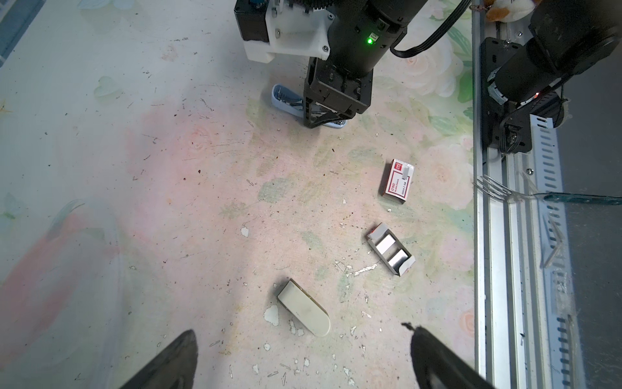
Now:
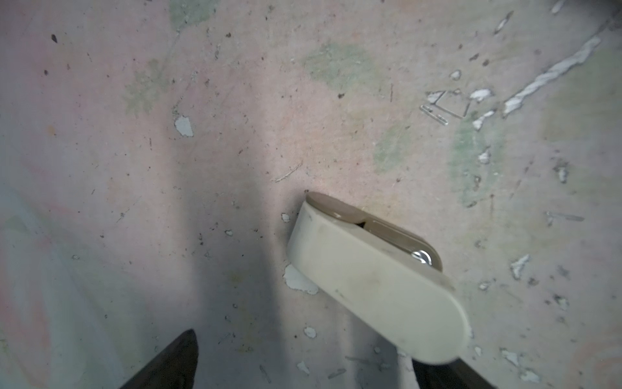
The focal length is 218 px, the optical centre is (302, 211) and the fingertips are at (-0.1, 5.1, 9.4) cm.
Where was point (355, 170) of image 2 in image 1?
[308, 276]
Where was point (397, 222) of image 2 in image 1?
[317, 301]
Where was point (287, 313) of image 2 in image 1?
[258, 333]
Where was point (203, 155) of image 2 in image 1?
[248, 246]
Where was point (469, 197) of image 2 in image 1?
[341, 299]
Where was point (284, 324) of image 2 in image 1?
[254, 340]
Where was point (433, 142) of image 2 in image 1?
[334, 276]
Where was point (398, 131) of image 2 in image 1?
[325, 268]
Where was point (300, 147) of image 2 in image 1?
[290, 260]
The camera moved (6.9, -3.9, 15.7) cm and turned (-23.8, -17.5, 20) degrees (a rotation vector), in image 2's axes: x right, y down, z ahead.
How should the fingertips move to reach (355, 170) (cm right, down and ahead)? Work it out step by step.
In image 1: (308, 276)
Lens distortion: small, but non-square pixels can throw off triangulation
Depth by eye ≈ 10.1 cm
Right of the camera = (x − centre x) × depth / focal length = (355 − 302) × 10.1 / 218 = 2.5 cm
Down from the camera = (y − centre y) × depth / focal length = (170 − 211) × 10.1 / 218 = -1.9 cm
Offset = (right, down, depth) − fingertips = (2.5, -1.9, 10.1) − (-0.1, 5.1, 9.4) = (2.6, -7.0, 0.7) cm
Would closing now pinch that exact spot? no
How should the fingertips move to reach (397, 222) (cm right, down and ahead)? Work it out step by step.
In image 1: (317, 301)
Lens distortion: small, but non-square pixels can throw off triangulation
Depth by eye ≈ 10.1 cm
Right of the camera = (x − centre x) × depth / focal length = (397 − 302) × 10.1 / 218 = 4.4 cm
Down from the camera = (y − centre y) × depth / focal length = (222 − 211) × 10.1 / 218 = 0.5 cm
Offset = (right, down, depth) − fingertips = (4.4, 0.5, 10.1) − (-0.1, 5.1, 9.4) = (4.5, -4.6, 0.7) cm
Would closing now pinch that exact spot? no
